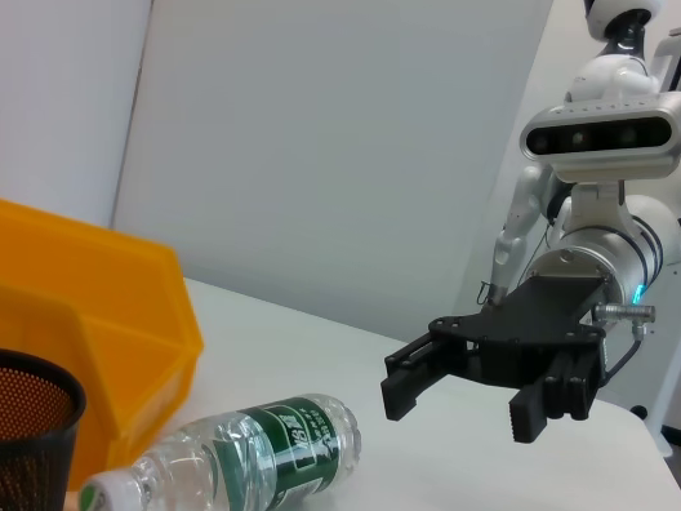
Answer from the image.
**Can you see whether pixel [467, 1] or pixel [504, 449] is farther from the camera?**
pixel [467, 1]

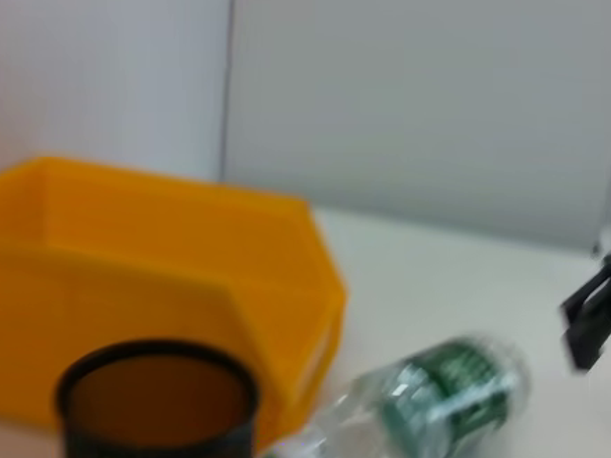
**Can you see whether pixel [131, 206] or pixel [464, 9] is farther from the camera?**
pixel [464, 9]

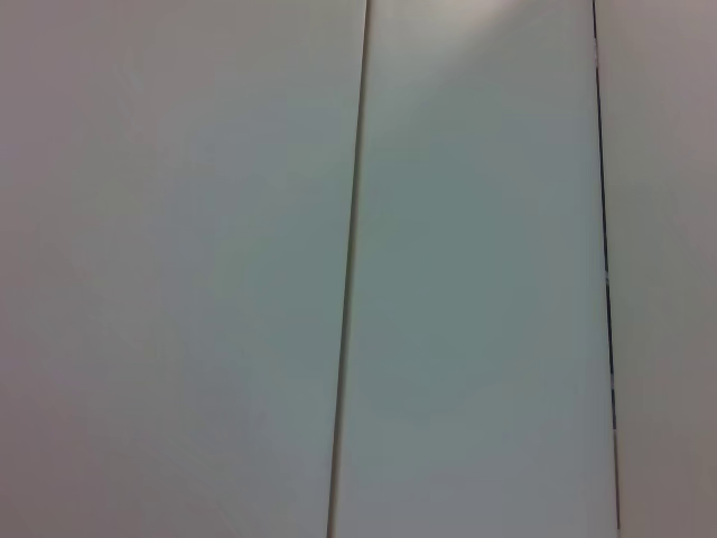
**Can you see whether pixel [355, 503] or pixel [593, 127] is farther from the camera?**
pixel [593, 127]

